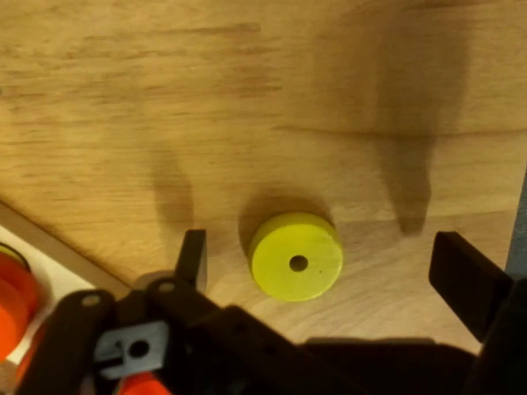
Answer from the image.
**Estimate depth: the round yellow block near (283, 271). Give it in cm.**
Looks like 16.2 cm.

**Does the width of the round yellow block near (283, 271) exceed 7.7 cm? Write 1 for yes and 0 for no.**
0

